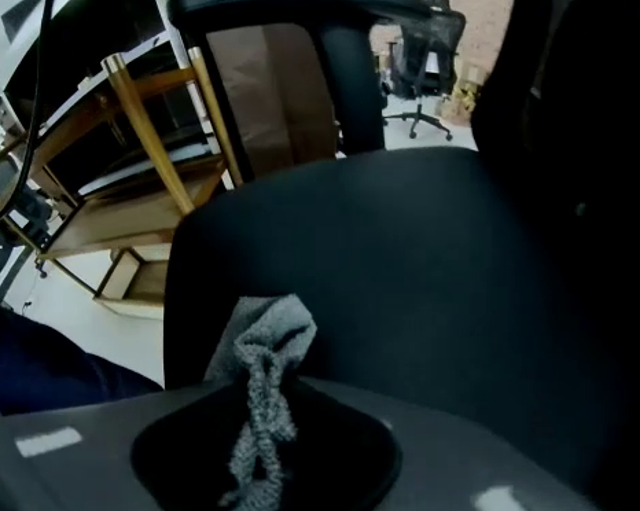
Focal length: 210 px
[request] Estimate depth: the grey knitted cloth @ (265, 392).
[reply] 8.8 cm.
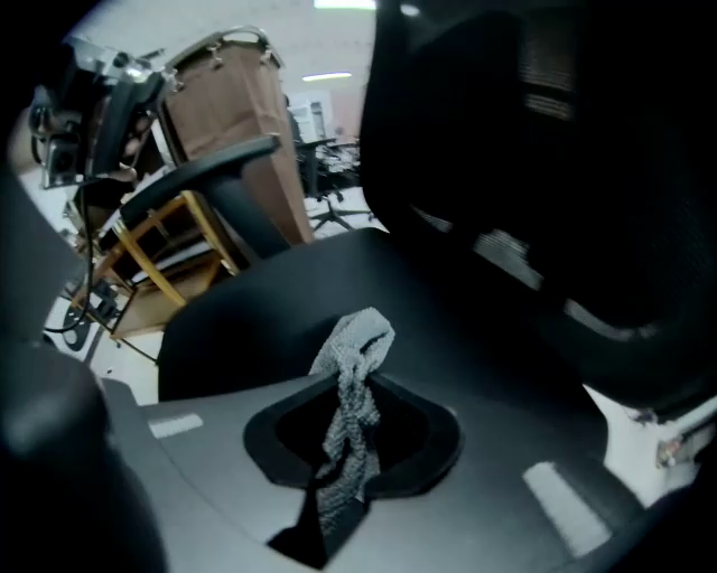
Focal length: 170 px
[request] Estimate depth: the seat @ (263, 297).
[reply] 21.0 cm.
